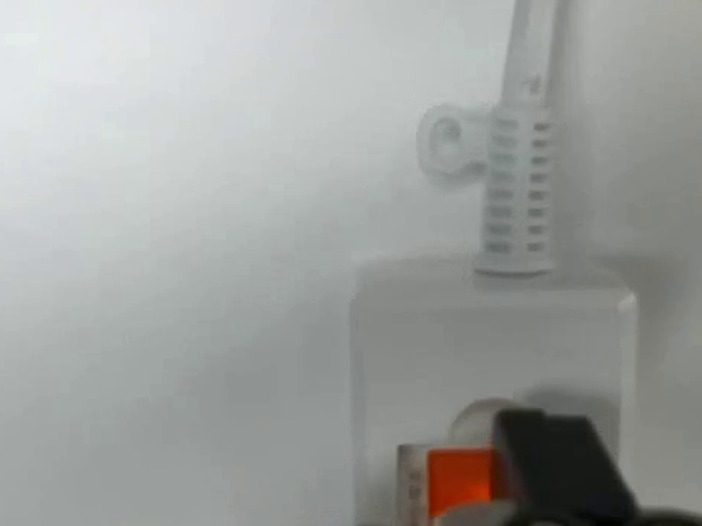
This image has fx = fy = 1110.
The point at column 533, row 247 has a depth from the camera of 0.20 meters.
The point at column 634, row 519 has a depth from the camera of 0.13 meters.
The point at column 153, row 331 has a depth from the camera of 0.23 meters.
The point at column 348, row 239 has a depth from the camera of 0.22 meters.
